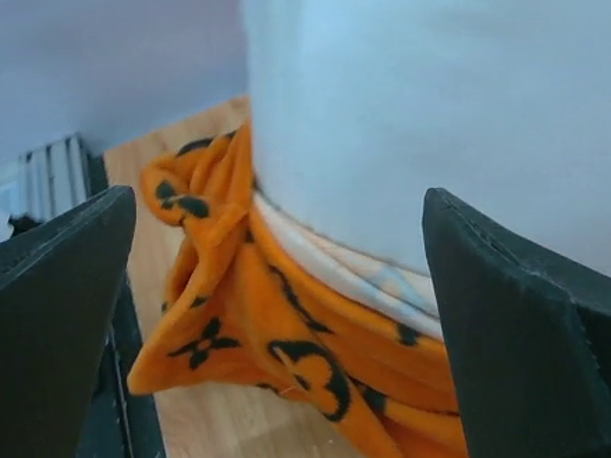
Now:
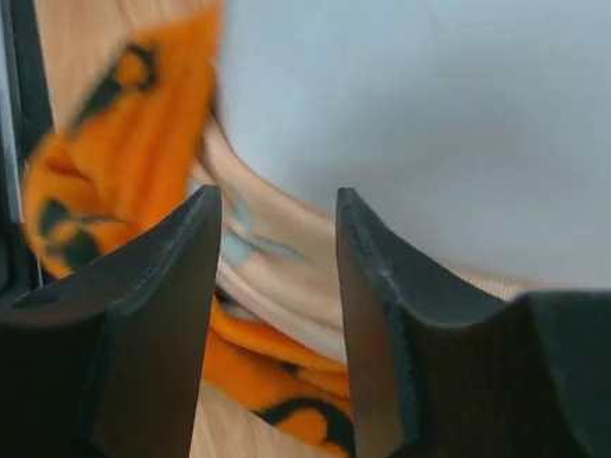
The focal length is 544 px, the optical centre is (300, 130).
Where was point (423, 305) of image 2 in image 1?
on the gripper
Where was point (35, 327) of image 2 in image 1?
on the gripper
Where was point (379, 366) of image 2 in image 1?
on the gripper
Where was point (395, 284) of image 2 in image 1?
on the gripper
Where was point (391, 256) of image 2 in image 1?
on the gripper
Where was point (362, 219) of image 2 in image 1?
on the gripper
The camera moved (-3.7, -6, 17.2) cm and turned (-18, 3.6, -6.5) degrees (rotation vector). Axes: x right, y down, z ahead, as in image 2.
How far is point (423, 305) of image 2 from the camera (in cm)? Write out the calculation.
In image 1: it moves with the camera, so can't triangulate
Estimated depth ≈ 7.2 cm
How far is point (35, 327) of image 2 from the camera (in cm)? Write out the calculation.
In image 1: it moves with the camera, so can't triangulate
Estimated depth ≈ 4.5 cm
